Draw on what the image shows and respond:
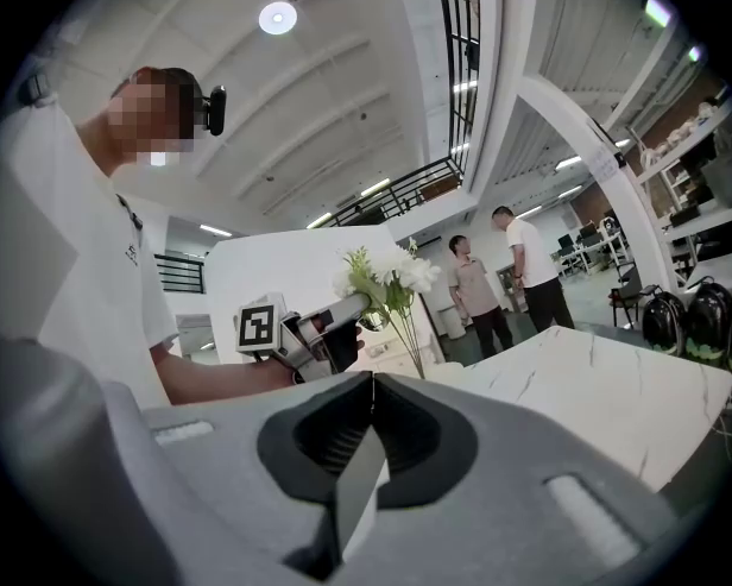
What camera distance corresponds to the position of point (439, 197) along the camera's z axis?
3.131 metres

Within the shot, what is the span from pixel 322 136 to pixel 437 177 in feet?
11.126

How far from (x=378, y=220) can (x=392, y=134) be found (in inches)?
133.47

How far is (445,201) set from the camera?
3.089 m

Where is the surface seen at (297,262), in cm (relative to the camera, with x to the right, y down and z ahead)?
(-94.1, -42.1, 235.9)

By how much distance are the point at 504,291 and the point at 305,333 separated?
15.821 ft

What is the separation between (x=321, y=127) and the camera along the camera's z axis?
361.5cm

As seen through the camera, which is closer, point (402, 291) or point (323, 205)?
point (402, 291)

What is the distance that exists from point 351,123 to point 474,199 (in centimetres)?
391.9

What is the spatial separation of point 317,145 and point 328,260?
438.2 cm

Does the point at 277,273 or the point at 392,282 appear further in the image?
the point at 277,273

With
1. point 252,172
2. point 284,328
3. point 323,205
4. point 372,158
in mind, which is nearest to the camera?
point 284,328

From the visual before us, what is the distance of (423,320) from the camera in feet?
5.857

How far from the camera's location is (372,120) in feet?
12.540

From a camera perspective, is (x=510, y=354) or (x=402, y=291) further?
(x=510, y=354)

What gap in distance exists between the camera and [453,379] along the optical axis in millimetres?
646

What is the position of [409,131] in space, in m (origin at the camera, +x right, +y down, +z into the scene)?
(1.206, -4.526, 3.880)

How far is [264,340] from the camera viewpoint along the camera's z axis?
0.212m

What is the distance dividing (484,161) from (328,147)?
442.3 cm

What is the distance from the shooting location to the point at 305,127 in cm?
356.8

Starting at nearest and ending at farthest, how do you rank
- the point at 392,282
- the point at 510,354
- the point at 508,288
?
the point at 392,282, the point at 510,354, the point at 508,288

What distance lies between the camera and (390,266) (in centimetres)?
26.0

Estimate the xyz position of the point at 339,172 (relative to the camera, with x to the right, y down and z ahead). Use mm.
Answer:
(-917, -4032, 5296)
